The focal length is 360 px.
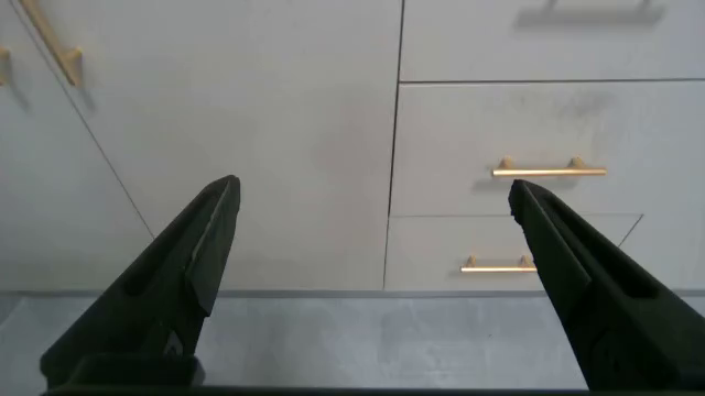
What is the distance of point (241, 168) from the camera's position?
0.563m
